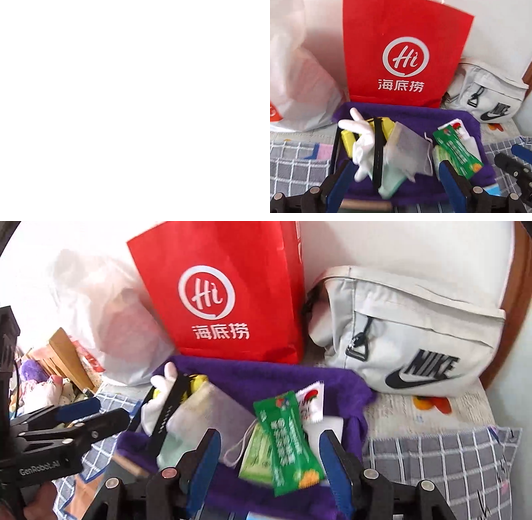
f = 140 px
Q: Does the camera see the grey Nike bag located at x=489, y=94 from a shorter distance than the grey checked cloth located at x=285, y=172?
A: nope
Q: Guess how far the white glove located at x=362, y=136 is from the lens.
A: 226 mm.
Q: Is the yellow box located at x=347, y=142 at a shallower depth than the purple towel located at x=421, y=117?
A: yep
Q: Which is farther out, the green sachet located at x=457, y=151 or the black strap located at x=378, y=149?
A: I think the green sachet.
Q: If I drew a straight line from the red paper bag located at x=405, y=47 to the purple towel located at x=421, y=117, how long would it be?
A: Estimated: 175 mm.
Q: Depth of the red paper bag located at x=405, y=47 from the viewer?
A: Estimated at 231 mm.
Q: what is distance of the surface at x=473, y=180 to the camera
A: The camera is 244 mm from the surface at x=473, y=180.
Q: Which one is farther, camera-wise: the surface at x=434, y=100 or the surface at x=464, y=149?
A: The more distant is the surface at x=434, y=100.
